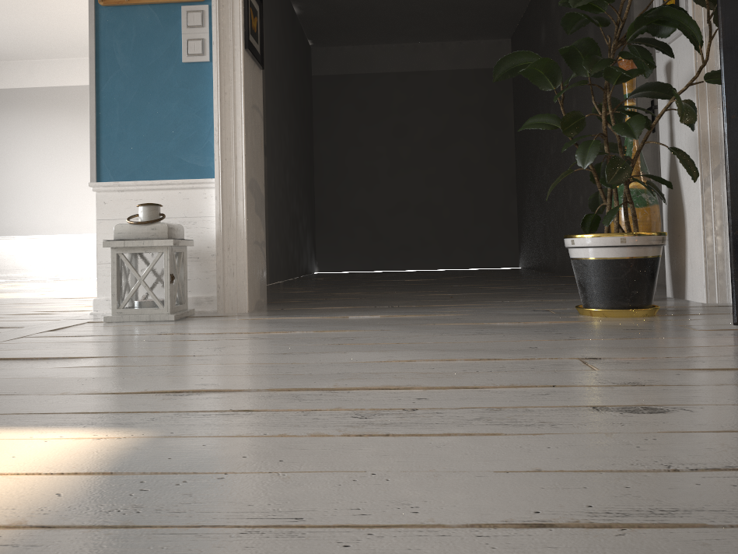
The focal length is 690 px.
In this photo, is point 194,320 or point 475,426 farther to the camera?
point 194,320

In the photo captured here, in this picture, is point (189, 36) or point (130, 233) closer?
point (130, 233)

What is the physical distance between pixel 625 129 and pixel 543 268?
525 cm

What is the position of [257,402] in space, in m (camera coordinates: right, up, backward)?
(-0.19, -0.21, -1.19)

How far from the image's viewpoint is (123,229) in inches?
108

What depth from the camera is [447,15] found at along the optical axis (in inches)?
310

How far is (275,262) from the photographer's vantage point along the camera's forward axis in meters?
6.12

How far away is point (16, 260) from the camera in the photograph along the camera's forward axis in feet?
30.3

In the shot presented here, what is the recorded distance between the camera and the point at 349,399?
1.20m

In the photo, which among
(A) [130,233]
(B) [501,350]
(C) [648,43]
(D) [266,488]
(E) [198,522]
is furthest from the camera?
(A) [130,233]

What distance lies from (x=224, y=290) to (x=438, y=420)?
211cm

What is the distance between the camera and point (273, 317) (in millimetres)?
2725

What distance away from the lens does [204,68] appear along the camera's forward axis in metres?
3.02

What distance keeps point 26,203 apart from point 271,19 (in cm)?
508

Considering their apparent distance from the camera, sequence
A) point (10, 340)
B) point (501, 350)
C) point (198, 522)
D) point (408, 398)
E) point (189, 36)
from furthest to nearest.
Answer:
point (189, 36)
point (10, 340)
point (501, 350)
point (408, 398)
point (198, 522)

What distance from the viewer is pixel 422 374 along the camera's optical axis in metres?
1.40

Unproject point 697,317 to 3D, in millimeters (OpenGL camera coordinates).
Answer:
(1135, -136, -2413)

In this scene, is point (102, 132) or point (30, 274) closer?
point (102, 132)

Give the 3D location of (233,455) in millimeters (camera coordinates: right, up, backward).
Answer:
(-170, -223, -881)

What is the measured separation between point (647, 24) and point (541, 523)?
7.50 ft

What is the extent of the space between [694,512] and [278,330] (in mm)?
1735

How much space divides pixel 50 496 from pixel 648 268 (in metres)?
2.15

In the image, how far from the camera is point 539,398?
3.84ft
